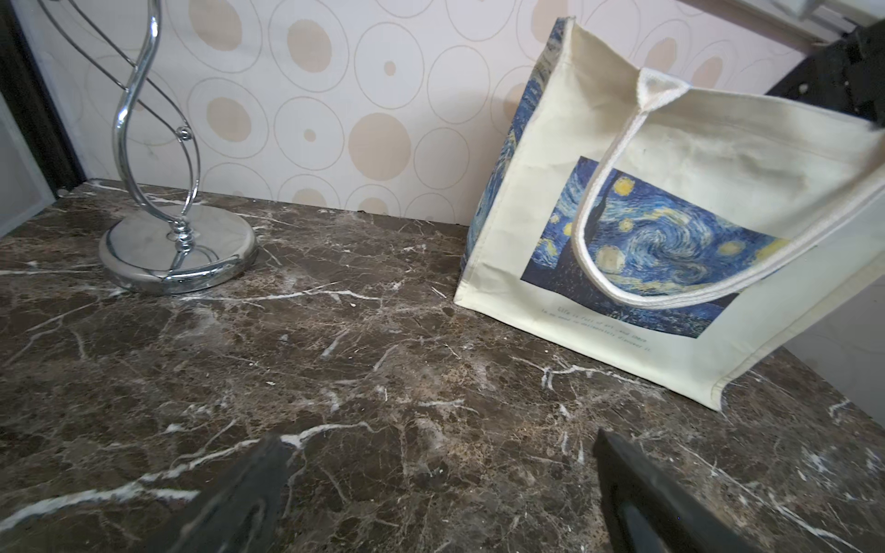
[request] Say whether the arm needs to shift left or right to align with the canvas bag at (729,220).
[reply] It's right for the canvas bag at (729,220).
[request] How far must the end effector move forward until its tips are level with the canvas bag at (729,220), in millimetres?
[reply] I'd say 210 mm.
